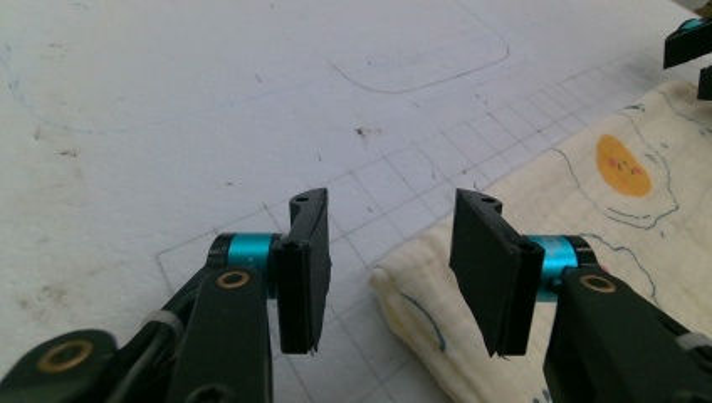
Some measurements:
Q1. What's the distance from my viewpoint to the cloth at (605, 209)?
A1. 0.177 meters.

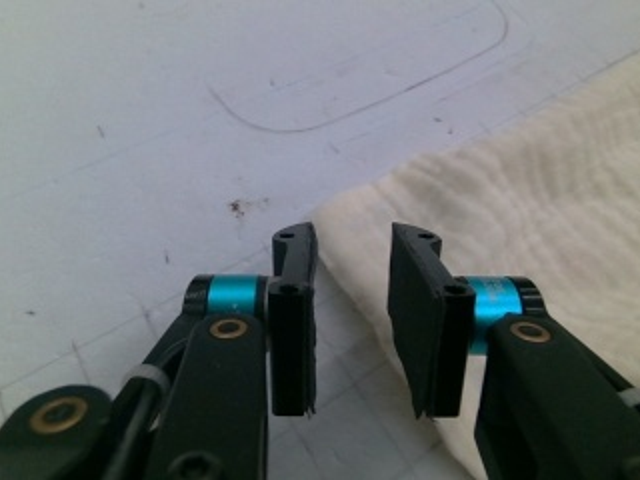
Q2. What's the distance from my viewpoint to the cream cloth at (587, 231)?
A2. 0.151 meters.

